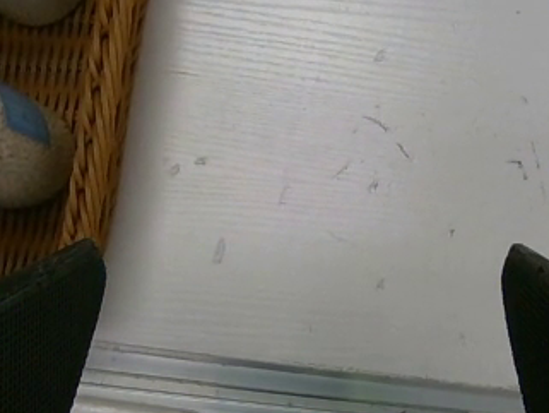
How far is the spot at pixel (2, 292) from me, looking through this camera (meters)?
0.114
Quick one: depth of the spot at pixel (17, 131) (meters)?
0.298
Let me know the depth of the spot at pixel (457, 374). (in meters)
0.370
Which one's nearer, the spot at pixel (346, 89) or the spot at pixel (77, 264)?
spot at pixel (77, 264)
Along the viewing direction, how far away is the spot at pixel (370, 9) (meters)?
0.382
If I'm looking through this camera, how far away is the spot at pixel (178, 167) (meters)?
0.381
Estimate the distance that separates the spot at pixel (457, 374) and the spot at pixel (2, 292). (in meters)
0.305
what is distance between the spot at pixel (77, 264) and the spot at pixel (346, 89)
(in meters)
0.266
